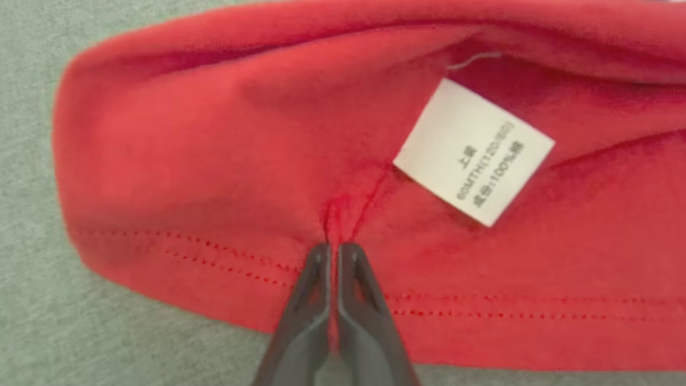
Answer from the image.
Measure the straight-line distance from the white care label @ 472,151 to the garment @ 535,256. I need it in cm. 3 centimetres or so.
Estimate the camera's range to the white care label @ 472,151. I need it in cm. Close to 9 centimetres.
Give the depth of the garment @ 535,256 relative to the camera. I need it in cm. Somewhere near 10 centimetres.
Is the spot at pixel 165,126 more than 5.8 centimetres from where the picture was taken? Yes
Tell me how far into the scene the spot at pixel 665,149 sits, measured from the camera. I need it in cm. I'd estimate 10 centimetres.
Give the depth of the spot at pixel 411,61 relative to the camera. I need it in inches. The spot at pixel 411,61 sits about 3 inches away.
